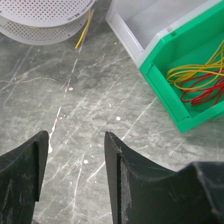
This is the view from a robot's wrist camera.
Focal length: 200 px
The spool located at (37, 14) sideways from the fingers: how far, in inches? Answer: left by 2.4 in
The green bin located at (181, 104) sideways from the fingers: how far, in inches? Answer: right by 5.5 in
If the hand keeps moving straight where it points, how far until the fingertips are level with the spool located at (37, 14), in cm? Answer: approximately 20.1 cm
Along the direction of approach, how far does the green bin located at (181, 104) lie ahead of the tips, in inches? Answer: approximately 4.2 in
